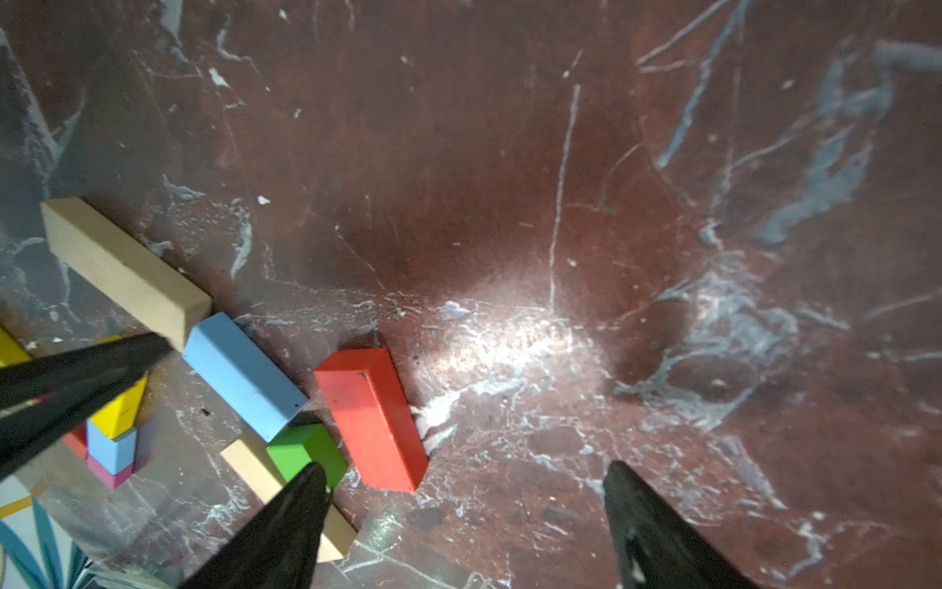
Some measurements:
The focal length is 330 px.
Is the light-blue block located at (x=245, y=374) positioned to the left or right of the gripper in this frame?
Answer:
Left for the light-blue block located at (x=245, y=374).
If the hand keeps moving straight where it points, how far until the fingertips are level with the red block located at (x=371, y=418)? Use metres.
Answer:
That'd be 0.04 m.
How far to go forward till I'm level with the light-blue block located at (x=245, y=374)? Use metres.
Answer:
Estimated 0.06 m.
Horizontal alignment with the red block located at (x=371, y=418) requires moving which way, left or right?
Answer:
From what I can see, left.
